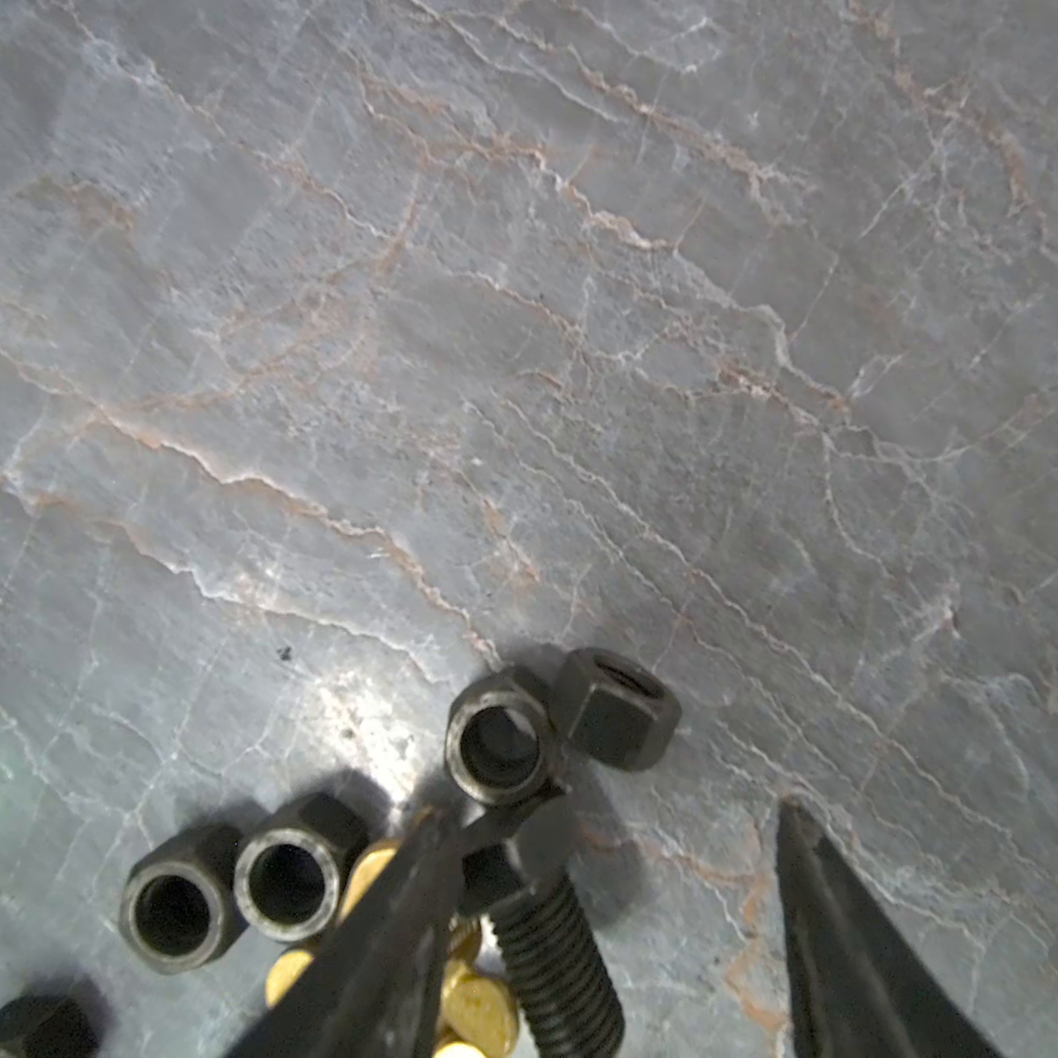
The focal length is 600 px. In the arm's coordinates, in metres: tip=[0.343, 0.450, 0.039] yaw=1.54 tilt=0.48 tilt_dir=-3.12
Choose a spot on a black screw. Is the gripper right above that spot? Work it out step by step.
Black screw: pixel (561, 953)
Spot straight below the gripper: (629, 790)
Error right in the picture ≈ -0.012 m
Error up in the picture ≈ -0.020 m
Picture right, in the arm's axes = (cos(yaw), sin(yaw)) = (cos(1.54), sin(1.54)) = (0.031, 1.000)
Picture up, in the arm's axes = (-sin(yaw), cos(yaw)) = (-1.000, 0.031)
Move = error right × picture right + error up × picture up = -0.012 × (0.031, 1.000) + (-0.020) × (-1.000, 0.031) = (0.020, -0.013) m
Target = tip + move = (0.343, 0.450) + (0.020, -0.013) = (0.363, 0.437) m
Distance to move = √(0.020² + (-0.013)²) = 0.024 m
Lined up (within 0.02 m)? 0.024 ≥ 0.02, so no
